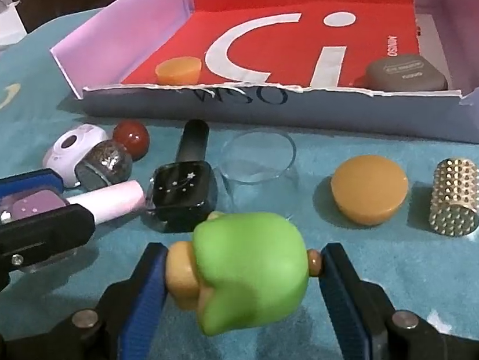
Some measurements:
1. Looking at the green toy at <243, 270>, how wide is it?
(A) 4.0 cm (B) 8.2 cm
A
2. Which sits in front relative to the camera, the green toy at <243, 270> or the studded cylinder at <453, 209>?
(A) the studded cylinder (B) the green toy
B
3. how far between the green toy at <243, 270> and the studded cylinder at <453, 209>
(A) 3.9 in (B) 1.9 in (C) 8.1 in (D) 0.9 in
A
